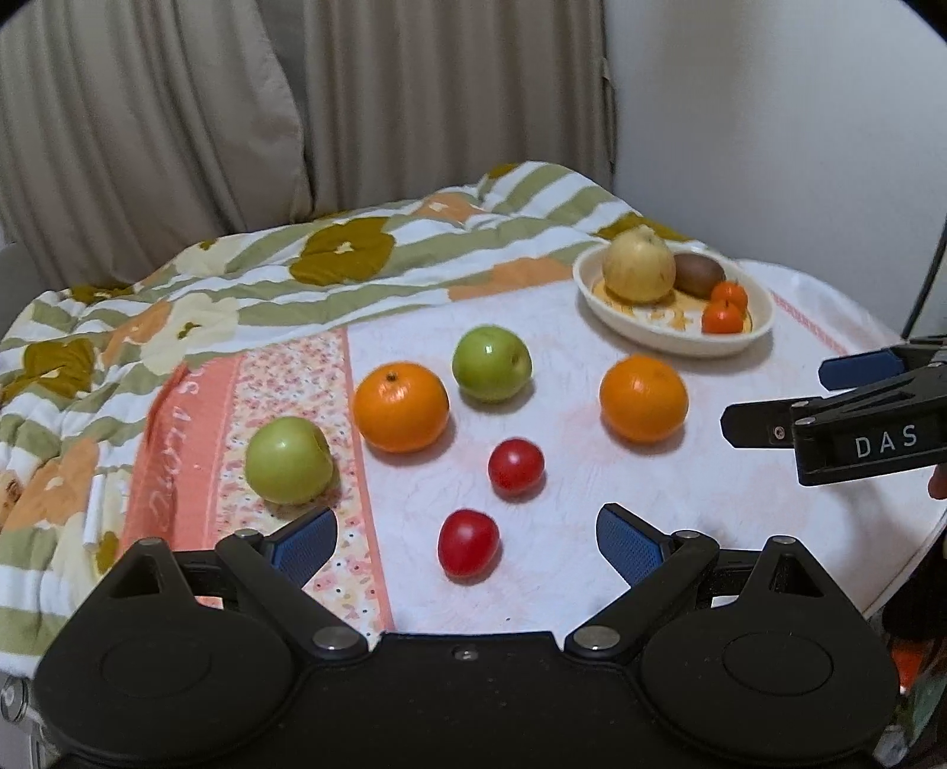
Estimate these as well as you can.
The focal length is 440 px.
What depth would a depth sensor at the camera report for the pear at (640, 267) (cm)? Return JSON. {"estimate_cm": 35.5}
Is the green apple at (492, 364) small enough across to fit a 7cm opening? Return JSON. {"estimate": true}
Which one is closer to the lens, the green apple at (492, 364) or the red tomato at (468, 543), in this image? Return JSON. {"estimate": "red tomato"}
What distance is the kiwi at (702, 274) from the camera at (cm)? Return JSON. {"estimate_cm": 37.6}
